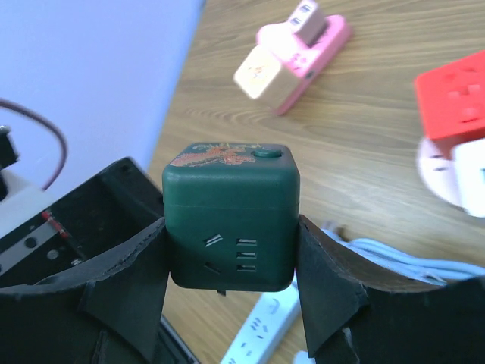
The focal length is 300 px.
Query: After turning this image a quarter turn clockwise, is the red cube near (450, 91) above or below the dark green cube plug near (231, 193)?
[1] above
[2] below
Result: [2]
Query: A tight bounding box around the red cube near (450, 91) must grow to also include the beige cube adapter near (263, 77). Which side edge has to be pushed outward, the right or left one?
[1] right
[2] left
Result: [2]
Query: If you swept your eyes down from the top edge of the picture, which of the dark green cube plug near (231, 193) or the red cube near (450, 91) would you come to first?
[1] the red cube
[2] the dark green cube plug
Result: [1]
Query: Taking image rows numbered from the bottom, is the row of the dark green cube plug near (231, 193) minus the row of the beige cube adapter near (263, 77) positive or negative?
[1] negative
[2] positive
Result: [1]
